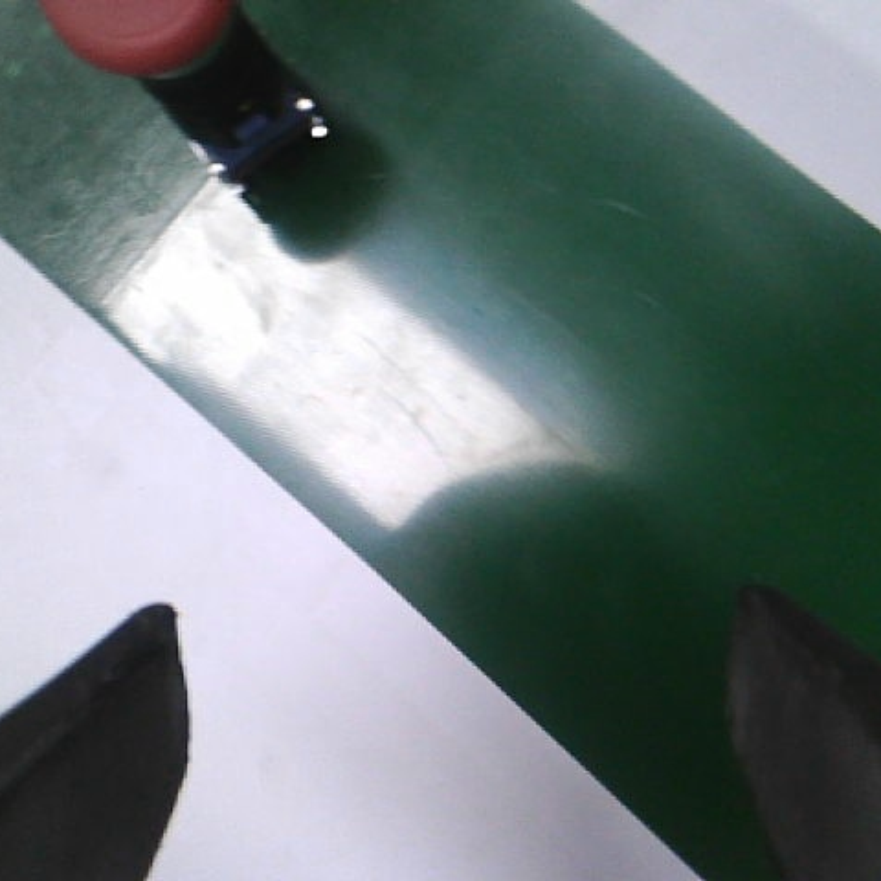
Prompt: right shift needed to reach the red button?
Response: no

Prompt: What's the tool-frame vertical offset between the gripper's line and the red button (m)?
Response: In the end effector frame, the vertical misalignment between the approach axis and the red button is 0.077 meters up.

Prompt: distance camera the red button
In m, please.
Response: The distance between the lens and the red button is 0.162 meters.

